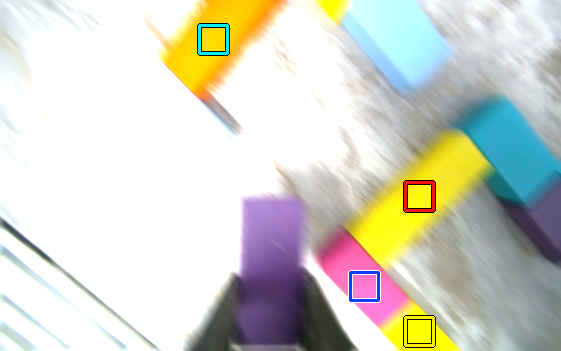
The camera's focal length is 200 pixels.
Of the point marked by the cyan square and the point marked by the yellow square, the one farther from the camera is the point marked by the yellow square.
